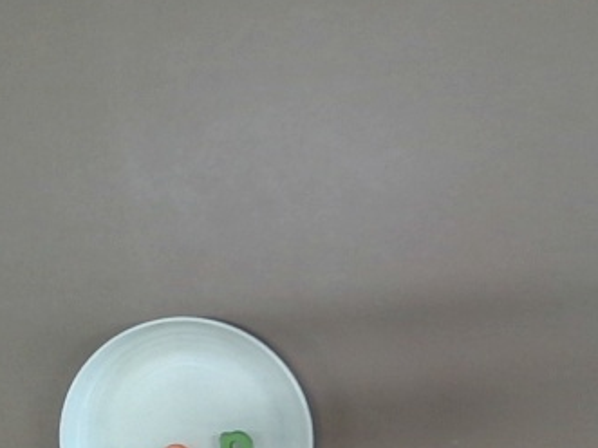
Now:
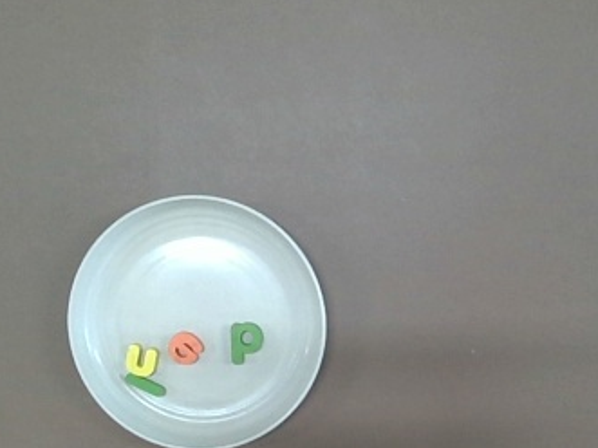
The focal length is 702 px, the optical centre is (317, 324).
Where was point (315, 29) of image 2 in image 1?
[282, 147]
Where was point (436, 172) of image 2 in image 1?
[408, 276]
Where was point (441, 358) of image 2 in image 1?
out of view
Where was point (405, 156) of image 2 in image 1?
[378, 262]
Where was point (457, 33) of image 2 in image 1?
[421, 142]
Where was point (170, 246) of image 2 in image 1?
[155, 363]
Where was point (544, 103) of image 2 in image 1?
[508, 204]
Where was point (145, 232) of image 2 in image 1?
[130, 352]
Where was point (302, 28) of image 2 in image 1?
[270, 146]
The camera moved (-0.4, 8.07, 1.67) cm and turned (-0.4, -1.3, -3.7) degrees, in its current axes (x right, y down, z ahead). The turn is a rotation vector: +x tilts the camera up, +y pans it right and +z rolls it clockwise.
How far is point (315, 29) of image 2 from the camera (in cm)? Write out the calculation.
Match in image 1: (282, 147)
Lens distortion: small
With the camera's turn undone = (282, 147) rotated by (0.4, 1.3, 3.7) degrees = (310, 141)
Parallax in y = 141 - 29 = 112 px
Pixels from centre = 141 - 324 = -183 px
Depth = (focal length * move down - pixels from centre * move ahead) / parallax = (702 * 8.07 - (-183) * 1.67) / 112 = (5665.14 - (-305.61)) / 112 = 5970.75 / 112 = 53.3 cm
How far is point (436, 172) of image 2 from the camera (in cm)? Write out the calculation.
Match in image 1: (408, 276)
Lens distortion: small
With the camera's turn undone = (408, 276) rotated by (0.4, 1.3, 3.7) degrees = (427, 277)
Parallax in y = 277 - 172 = 105 px
Pixels from centre = 277 - 324 = -47 px
Depth = (focal length * move down - pixels from centre * move ahead) / parallax = (702 * 8.07 - (-47) * 1.67) / 105 = (5665.14 - (-78.49)) / 105 = 5743.63 / 105 = 54.7 cm
